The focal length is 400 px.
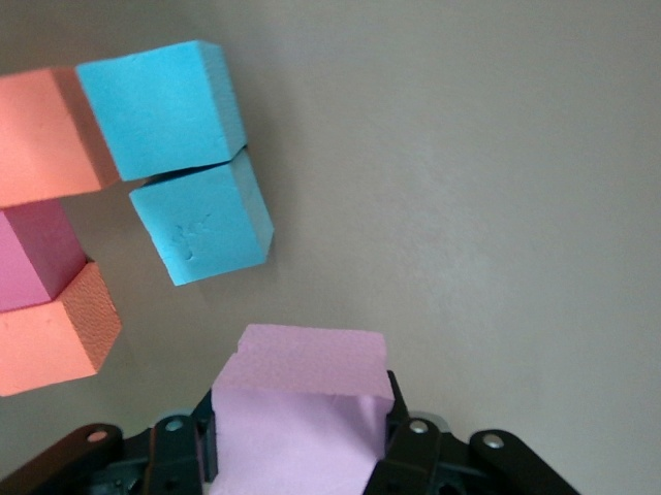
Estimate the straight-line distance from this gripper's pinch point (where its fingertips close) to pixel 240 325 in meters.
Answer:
0.171

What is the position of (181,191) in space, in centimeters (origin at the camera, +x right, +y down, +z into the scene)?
(-8.2, -3.3, 21.5)

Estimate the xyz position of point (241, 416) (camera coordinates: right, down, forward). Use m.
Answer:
(-0.030, 0.054, 0.131)

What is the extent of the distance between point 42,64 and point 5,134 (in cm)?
6.6

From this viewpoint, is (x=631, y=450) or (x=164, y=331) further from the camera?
(x=631, y=450)

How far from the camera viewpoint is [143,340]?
1.063ft

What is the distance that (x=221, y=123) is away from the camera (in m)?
0.205

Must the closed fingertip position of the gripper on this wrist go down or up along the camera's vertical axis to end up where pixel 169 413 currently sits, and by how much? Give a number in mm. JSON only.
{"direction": "down", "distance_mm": 81}

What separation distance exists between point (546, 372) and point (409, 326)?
141mm

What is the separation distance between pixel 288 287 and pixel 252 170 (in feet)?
0.309

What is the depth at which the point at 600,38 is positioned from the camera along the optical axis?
0.247 metres

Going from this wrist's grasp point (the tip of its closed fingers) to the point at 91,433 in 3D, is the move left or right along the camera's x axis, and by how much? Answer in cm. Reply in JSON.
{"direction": "left", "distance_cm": 5.4}

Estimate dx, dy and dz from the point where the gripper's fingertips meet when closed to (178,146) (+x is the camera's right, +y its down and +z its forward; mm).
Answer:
(-70, -116, 41)

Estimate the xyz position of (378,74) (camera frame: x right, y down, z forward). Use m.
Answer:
(0.028, -0.111, 0.250)

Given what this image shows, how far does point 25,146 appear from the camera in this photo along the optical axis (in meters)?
0.204

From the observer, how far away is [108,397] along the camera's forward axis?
347mm

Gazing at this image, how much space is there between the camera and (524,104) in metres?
0.262

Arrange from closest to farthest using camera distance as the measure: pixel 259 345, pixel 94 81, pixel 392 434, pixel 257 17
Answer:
pixel 392 434, pixel 259 345, pixel 94 81, pixel 257 17

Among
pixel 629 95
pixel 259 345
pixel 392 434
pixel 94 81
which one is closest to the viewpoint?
pixel 392 434

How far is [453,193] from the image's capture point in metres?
0.285

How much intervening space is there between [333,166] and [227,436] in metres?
0.188

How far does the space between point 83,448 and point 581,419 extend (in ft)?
1.413

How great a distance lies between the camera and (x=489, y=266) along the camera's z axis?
1.018 ft

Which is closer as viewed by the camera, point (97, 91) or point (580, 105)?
point (97, 91)

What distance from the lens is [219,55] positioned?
23.0 cm

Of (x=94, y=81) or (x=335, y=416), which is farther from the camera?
(x=94, y=81)

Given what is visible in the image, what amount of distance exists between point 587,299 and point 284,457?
0.982 feet
